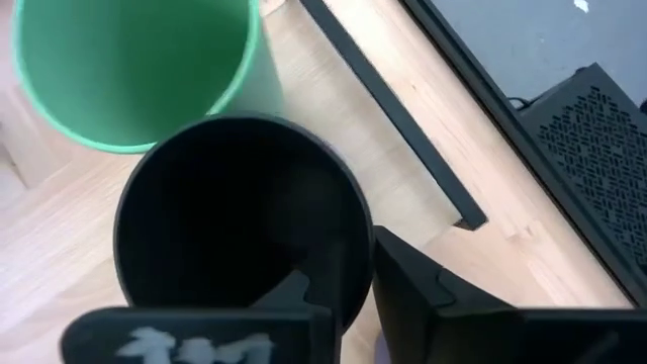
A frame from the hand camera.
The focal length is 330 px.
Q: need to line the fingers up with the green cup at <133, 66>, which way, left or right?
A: left
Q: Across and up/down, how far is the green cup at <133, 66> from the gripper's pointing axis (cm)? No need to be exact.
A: 10 left / 5 up
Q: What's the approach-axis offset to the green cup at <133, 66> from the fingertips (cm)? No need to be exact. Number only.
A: 7
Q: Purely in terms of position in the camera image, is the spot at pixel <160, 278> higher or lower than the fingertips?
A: lower
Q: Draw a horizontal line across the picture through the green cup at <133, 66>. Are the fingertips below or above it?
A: below
